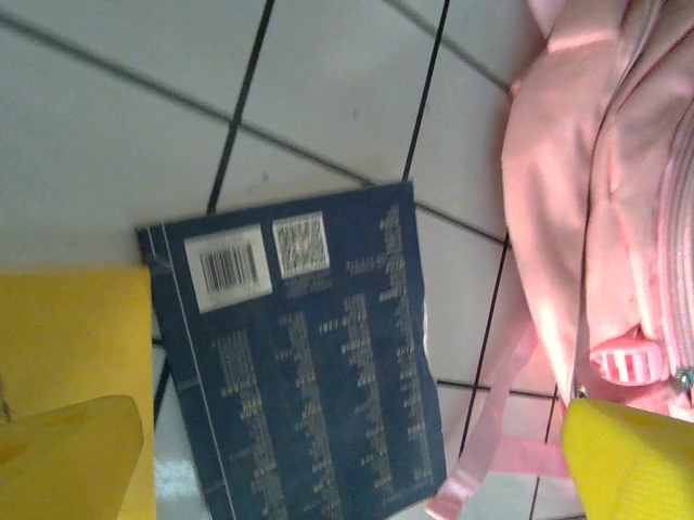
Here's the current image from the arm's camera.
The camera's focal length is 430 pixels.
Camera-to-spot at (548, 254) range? 0.263 m
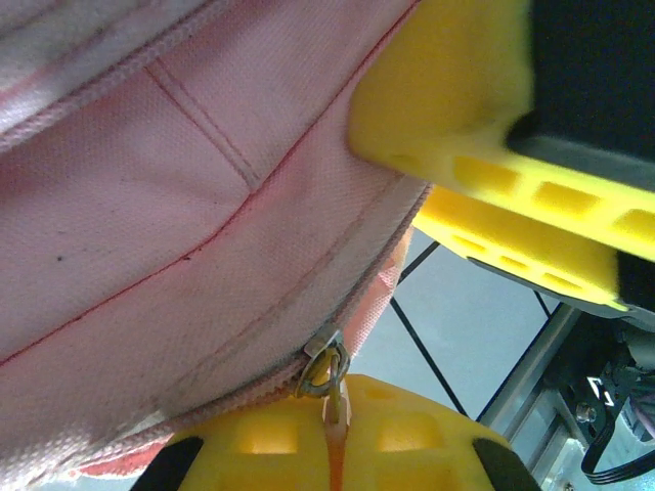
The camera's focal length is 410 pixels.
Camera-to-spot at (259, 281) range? 0.066 m
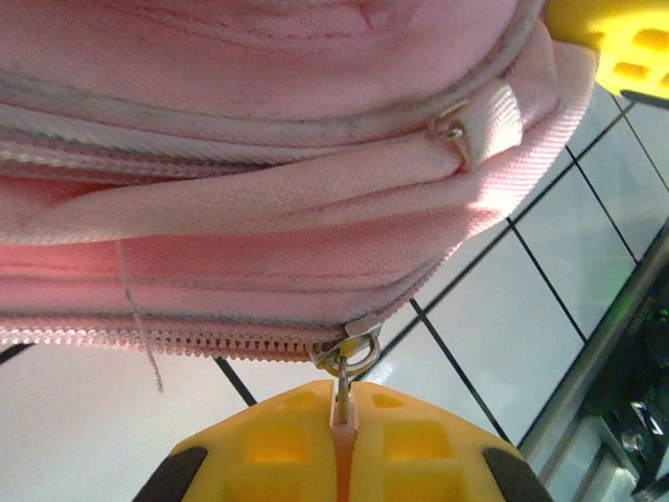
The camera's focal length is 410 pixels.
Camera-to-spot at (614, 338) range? 0.297 m
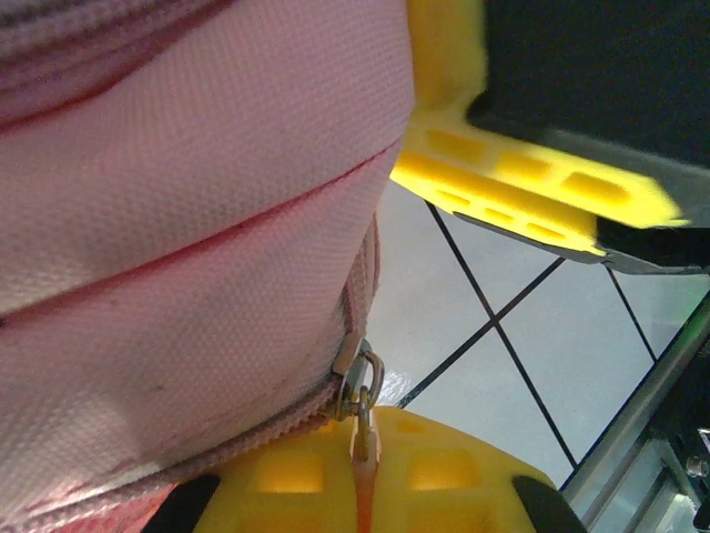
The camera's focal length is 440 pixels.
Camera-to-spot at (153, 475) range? 0.065 m
